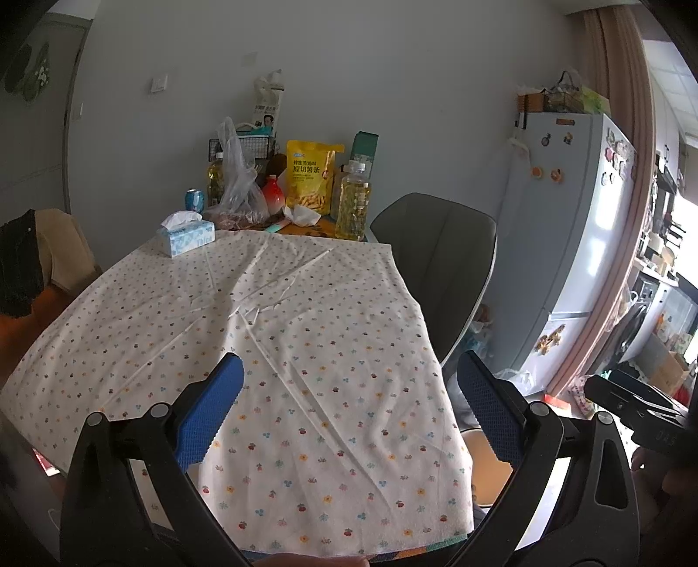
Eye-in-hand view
Of the yellow snack bag at <311, 179> and the oil bottle at <353, 201>, the more distant from the viewpoint is the yellow snack bag.
The camera is separated from the crumpled white tissue at <301, 214> by 91.1 centimetres.
Looking at the tissue box at <186, 233> and pixel <441, 500>, the one further back is the tissue box at <186, 233>.
